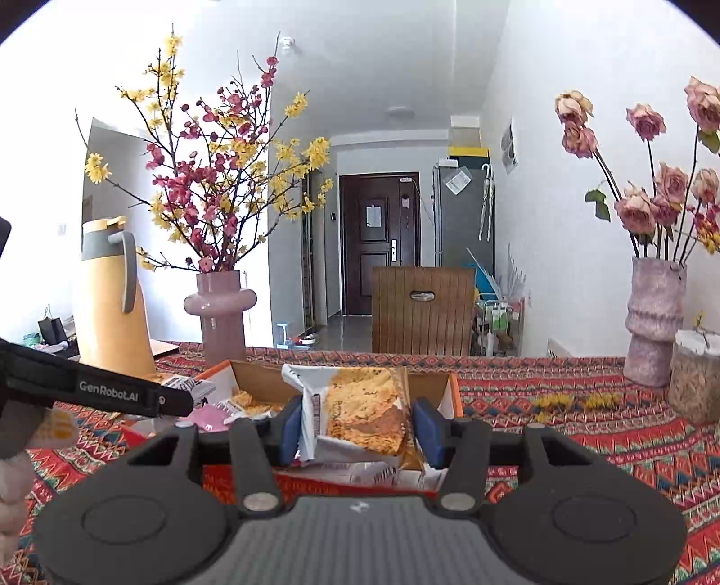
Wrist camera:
> Tell me whether point x=314, y=41 is closer to the camera than point x=223, y=479. (yes/no)
No.
> Compute the depth difference, point x=399, y=486 minus point x=266, y=434. Measure in m. Roughly is fine. Digits only.
0.11
> How much distance lies between point x=399, y=486 and point x=314, y=41, point to point, in m? Roughly is fine. Digits only.
2.90
> Tell which is farther away: point x=101, y=229 or point x=329, y=67.
point x=329, y=67
